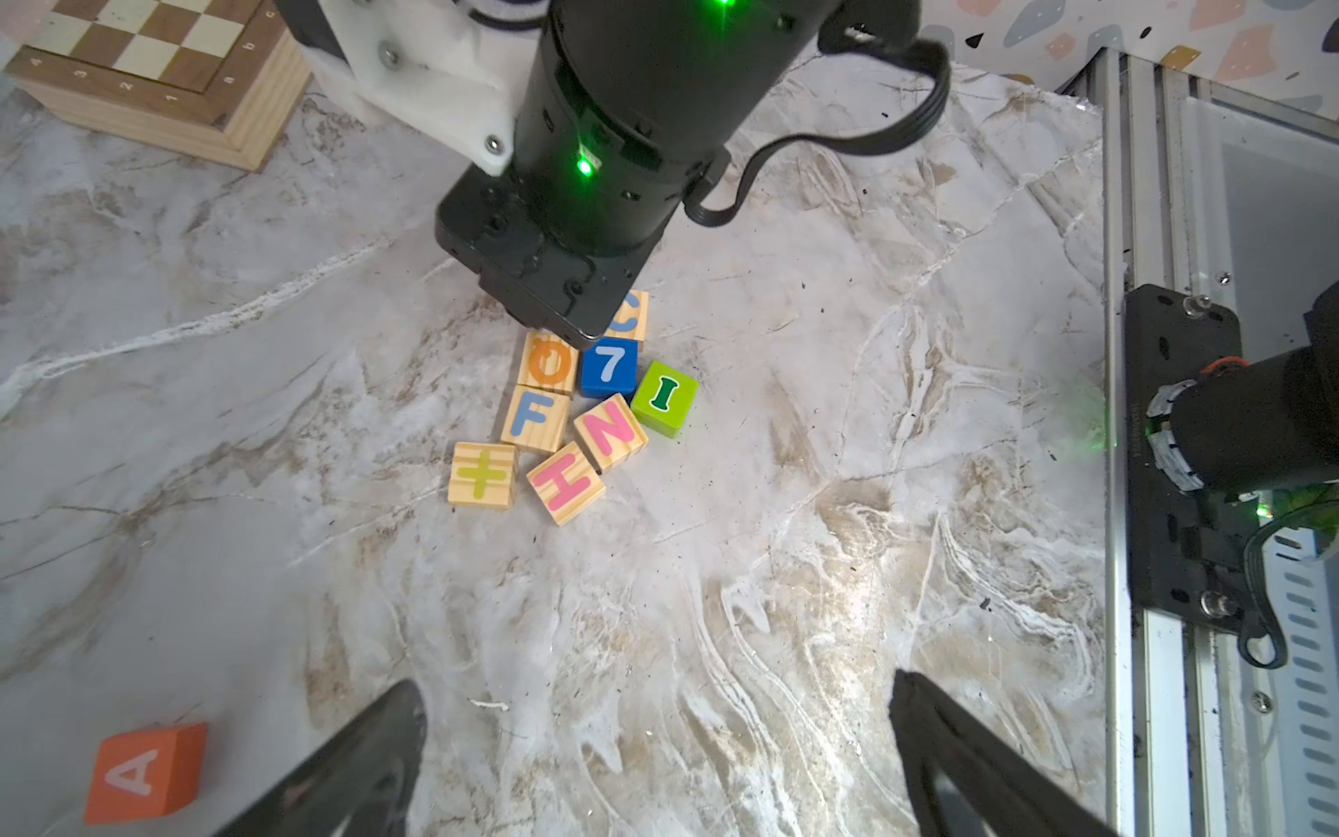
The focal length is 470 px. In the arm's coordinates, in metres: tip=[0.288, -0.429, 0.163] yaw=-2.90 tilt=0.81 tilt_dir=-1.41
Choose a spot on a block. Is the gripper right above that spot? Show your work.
Block: pixel (145, 771)
Spot straight below the gripper: (639, 648)
Error right in the image ≈ -0.203 m
Error up in the image ≈ -0.041 m
Image right, in the arm's axes = (cos(yaw), sin(yaw)) = (cos(-2.90), sin(-2.90)) = (-0.971, -0.239)
Image up, in the arm's axes = (-sin(yaw), cos(yaw)) = (0.239, -0.971)
Move = error right · image right + error up · image up = -0.203 · (-0.971, -0.239) + (-0.041) · (0.239, -0.971) = (0.187, 0.088) m
New position = tip + move = (0.288, -0.429) + (0.187, 0.088) = (0.475, -0.341) m
Distance to move = √(0.187² + 0.088²) = 0.207 m
Lined up (within 0.02 m)? 0.207 ≥ 0.02, so no
